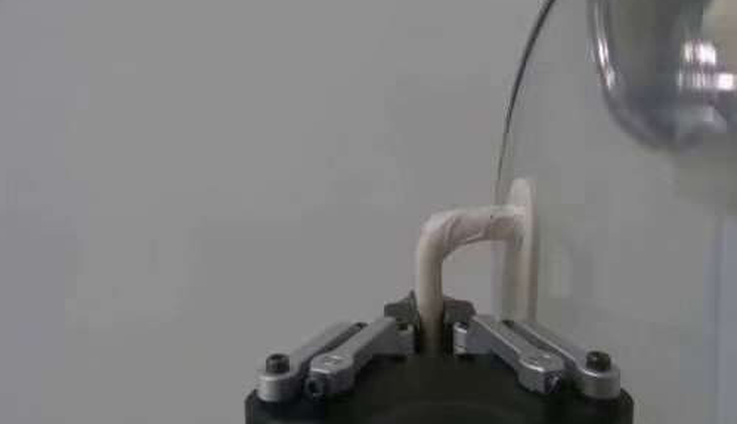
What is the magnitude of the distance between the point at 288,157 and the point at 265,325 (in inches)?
7.93

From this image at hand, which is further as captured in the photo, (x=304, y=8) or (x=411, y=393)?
(x=304, y=8)

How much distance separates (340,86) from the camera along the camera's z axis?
1.872 ft

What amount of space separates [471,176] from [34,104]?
20.72 inches

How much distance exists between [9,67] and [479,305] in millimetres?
626

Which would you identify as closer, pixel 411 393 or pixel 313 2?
pixel 411 393

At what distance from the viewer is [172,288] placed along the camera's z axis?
0.598 meters

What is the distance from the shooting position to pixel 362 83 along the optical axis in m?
0.569

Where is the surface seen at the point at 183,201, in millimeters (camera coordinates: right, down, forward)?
(-218, -13, 589)

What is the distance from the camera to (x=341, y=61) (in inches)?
22.40

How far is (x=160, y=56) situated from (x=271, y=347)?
364mm

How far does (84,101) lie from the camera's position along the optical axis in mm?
585

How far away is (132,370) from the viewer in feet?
1.987

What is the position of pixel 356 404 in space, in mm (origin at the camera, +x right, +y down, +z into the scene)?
(-3, 58, 149)

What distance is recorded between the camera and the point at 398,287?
57.8 centimetres

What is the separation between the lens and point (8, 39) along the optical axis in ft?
1.945

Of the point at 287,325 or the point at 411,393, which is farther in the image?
the point at 287,325
